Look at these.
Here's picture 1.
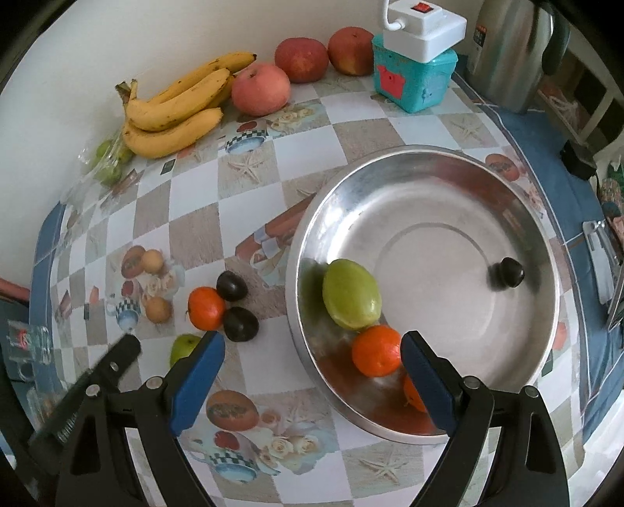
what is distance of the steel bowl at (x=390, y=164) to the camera 176 mm
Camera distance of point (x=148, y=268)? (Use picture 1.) 202 mm
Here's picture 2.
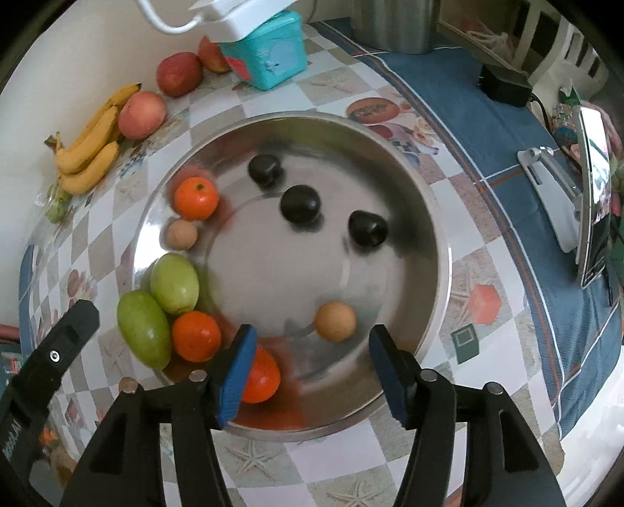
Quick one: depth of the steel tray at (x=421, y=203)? 131 mm
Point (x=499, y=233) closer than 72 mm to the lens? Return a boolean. false
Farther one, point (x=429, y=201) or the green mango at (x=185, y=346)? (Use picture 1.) point (x=429, y=201)
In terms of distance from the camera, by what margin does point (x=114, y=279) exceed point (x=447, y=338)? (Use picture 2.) 58 mm
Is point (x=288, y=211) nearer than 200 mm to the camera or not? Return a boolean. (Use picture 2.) true
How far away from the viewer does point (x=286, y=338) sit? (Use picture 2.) 158 mm
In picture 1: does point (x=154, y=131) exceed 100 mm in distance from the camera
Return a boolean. true
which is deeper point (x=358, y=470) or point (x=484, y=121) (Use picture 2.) point (x=484, y=121)
